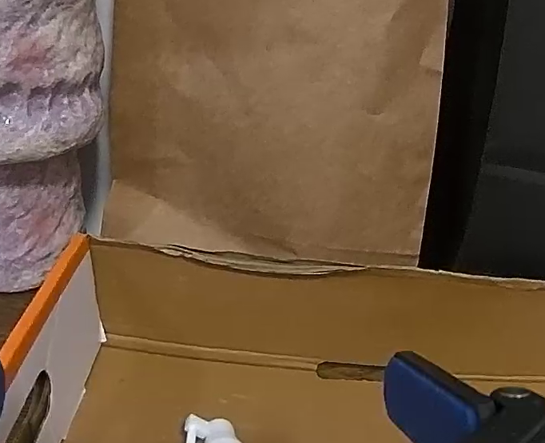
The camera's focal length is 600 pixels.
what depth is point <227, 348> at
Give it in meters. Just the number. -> 0.330
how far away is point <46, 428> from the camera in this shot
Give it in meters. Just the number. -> 0.234
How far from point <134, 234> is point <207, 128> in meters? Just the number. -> 0.087
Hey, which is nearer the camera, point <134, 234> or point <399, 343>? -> point <399, 343>
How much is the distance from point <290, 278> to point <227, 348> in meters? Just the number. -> 0.057
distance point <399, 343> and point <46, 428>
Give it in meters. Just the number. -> 0.195
